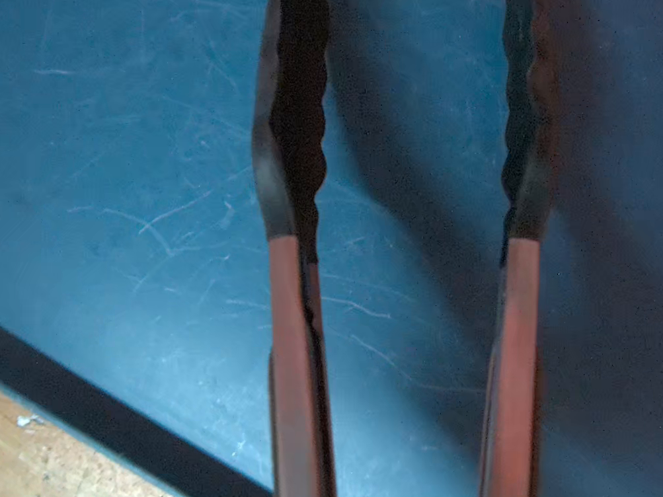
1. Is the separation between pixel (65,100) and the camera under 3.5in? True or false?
false
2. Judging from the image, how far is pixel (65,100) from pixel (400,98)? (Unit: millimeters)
111mm
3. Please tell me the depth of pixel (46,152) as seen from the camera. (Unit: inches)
6.6in
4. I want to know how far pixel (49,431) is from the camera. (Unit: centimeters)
16.6cm
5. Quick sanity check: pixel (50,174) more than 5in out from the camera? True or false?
true
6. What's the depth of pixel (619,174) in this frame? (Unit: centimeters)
13.7cm
